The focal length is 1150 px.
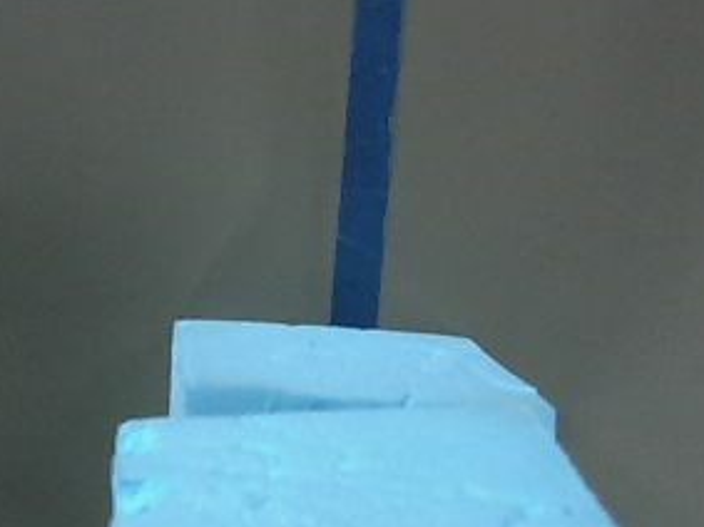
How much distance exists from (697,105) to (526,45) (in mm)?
38

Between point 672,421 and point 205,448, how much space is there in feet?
0.436

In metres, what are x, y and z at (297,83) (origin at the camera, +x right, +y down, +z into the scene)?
(-0.011, -0.036, 0.229)

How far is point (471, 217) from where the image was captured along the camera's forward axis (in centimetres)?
23.8

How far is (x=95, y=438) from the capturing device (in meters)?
0.233

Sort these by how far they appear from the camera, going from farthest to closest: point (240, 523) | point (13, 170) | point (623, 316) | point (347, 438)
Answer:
point (623, 316)
point (13, 170)
point (347, 438)
point (240, 523)

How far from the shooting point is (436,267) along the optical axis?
239mm

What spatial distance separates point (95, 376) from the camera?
0.758ft

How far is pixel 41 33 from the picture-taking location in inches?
8.67

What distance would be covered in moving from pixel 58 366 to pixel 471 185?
92 millimetres

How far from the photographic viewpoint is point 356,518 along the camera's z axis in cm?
13.8

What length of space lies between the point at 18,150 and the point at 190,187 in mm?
34

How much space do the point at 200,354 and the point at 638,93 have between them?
10.5 centimetres

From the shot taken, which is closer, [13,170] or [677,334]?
[13,170]

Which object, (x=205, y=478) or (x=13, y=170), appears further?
(x=13, y=170)

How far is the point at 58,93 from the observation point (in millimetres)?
222

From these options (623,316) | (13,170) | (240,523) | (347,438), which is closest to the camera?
(240,523)

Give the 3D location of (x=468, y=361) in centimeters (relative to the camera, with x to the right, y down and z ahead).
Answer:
(2.3, 1.9, 22.6)

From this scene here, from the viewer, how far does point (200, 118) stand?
0.227 metres

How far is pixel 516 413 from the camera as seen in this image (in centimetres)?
16.7

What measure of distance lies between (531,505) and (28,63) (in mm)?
134

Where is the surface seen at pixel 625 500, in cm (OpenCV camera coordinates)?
(5.9, 5.1, 25.2)
